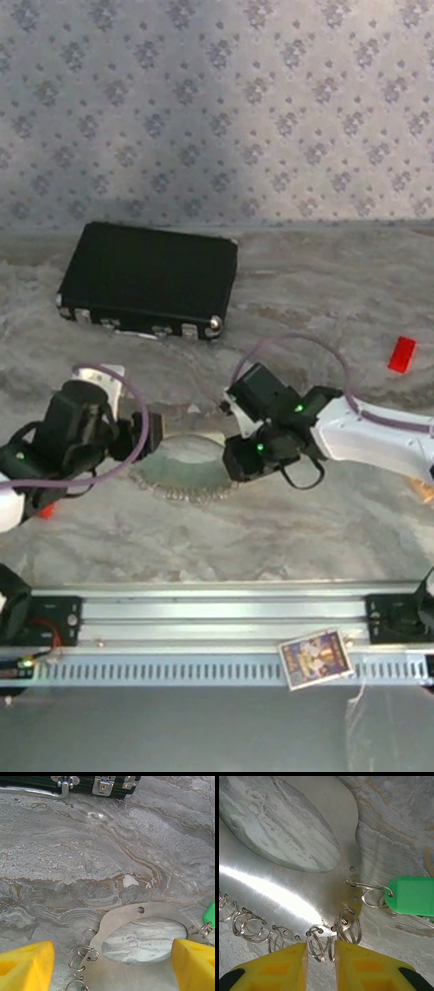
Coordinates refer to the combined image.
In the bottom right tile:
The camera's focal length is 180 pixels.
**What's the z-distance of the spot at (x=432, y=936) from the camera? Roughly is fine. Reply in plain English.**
The spot at (x=432, y=936) has a depth from the camera of 11 centimetres.

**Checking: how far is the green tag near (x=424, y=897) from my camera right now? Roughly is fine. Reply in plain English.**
The camera is separated from the green tag near (x=424, y=897) by 10 centimetres.

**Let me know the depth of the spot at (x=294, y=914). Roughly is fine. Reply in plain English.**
Measured from the camera, the spot at (x=294, y=914) is 13 centimetres away.

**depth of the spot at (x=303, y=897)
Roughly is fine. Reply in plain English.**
The spot at (x=303, y=897) appears at a camera distance of 13 centimetres.

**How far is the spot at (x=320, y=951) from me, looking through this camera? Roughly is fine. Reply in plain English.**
From the viewpoint of this photo, the spot at (x=320, y=951) is 13 centimetres away.

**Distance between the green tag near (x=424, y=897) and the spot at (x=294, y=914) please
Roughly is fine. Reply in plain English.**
A straight line from the green tag near (x=424, y=897) to the spot at (x=294, y=914) would be 9 centimetres long.

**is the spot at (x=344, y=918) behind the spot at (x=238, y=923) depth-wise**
no

